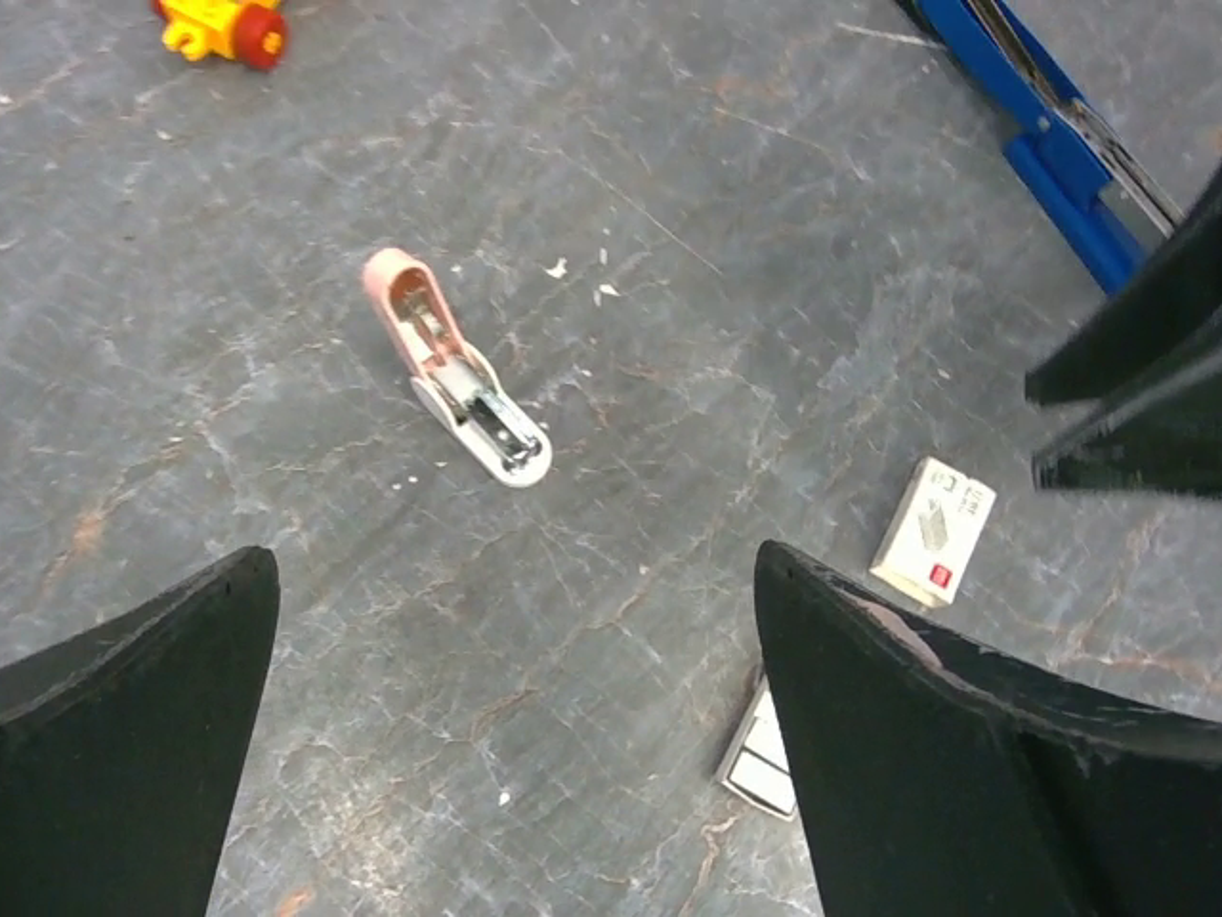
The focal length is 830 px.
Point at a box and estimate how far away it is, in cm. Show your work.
Position in the image: (923, 558)
Edge pixels: (896, 516), (972, 552)
Size in the image = sqrt((972 - 896)^2 + (552 - 516)^2) = 84 px
Real size ≈ 3.3 cm
Depth = focal length * real size / size in the image = 830 * 3.3 / 84 = 32.6 cm
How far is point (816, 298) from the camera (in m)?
0.38
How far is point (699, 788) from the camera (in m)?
0.32
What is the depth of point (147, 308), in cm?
36.4
